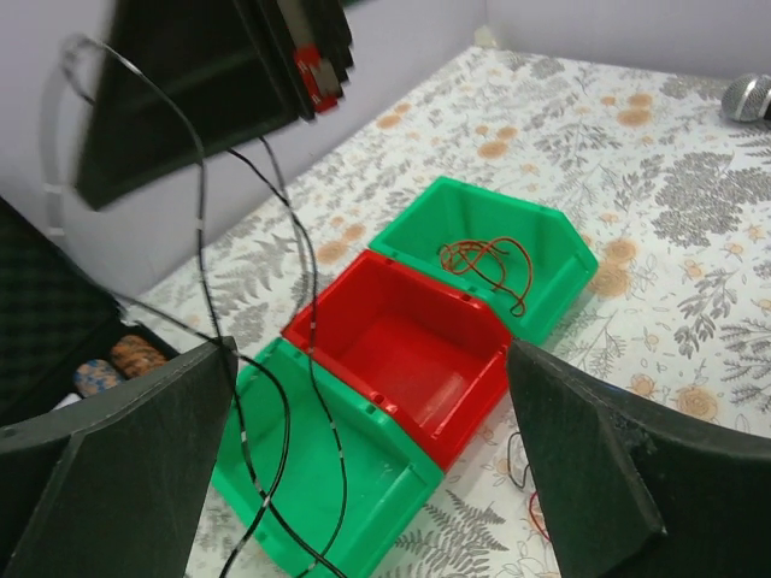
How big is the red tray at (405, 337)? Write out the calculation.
Physical size ≈ 18.0 cm
Opposite edges: (338, 279), (491, 409)
Size in pixels = sqrt((491 - 338)^2 + (409 - 279)^2) = 201 px
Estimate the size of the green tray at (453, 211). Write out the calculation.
Physical size ≈ 18.2 cm
Opposite edges: (416, 200), (576, 297)
Size in pixels = sqrt((576 - 416)^2 + (297 - 200)^2) = 187 px
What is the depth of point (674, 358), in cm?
39.4
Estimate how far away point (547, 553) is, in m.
0.330
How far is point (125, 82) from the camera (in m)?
0.148
